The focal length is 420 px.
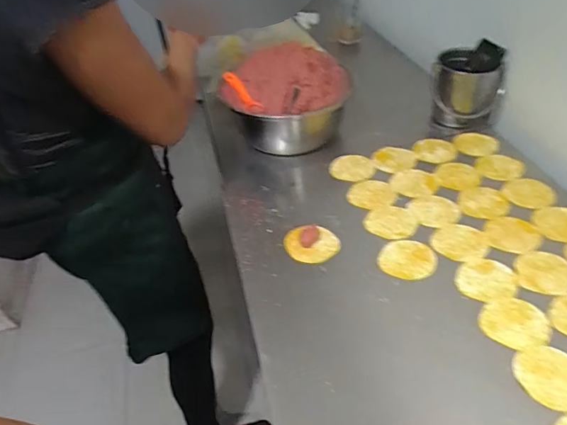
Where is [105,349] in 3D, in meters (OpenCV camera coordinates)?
(-0.696, 0.537, 1.643)

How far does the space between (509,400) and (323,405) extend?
0.732 ft

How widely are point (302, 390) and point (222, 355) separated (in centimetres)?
91.6

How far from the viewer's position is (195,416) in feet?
3.927

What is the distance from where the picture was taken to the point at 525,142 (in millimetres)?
946

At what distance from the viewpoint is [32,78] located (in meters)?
0.520

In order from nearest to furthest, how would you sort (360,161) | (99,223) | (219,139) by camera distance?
(99,223) < (360,161) < (219,139)

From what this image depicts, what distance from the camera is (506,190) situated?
0.731 metres

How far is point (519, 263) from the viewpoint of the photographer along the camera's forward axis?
620mm

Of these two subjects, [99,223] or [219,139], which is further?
[219,139]

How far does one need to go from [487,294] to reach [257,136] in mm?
529

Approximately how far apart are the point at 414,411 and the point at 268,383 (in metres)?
0.182

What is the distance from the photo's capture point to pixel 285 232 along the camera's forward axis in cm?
72.5

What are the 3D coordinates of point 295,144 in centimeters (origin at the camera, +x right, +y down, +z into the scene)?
(2.5, -14.0, 86.4)

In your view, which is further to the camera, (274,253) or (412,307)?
(274,253)

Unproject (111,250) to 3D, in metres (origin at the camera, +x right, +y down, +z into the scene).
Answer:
(-0.308, 0.068, 0.760)

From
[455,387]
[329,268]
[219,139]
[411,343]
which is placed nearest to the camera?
[455,387]

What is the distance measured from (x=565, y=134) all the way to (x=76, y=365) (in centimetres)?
178.4

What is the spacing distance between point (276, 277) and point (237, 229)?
0.121m

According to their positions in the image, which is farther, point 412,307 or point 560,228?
point 560,228

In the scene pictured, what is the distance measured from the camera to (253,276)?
65.4cm

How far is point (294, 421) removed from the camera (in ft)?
1.586

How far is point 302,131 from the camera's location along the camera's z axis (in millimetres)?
826
